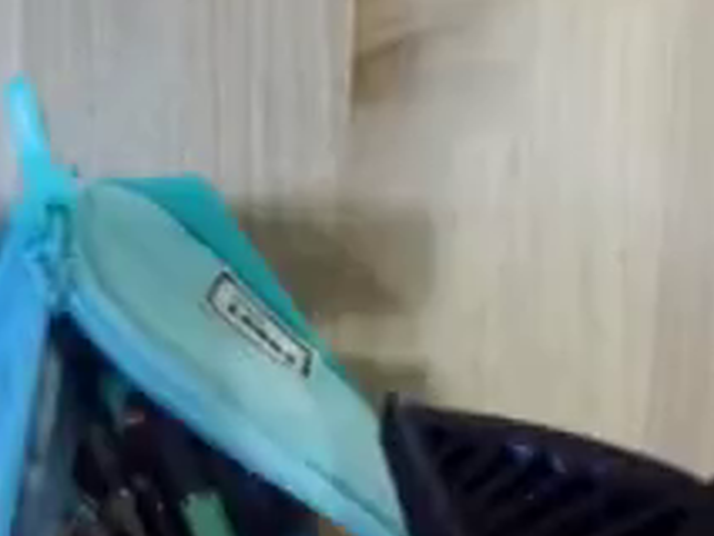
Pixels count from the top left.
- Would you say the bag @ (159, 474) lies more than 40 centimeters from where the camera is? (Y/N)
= N
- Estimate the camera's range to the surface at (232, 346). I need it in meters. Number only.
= 0.282
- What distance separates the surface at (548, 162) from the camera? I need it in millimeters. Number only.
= 367
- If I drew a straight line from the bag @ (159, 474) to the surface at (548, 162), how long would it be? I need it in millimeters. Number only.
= 145
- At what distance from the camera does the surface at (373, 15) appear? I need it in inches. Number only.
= 13.9
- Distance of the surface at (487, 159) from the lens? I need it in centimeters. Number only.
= 36.2
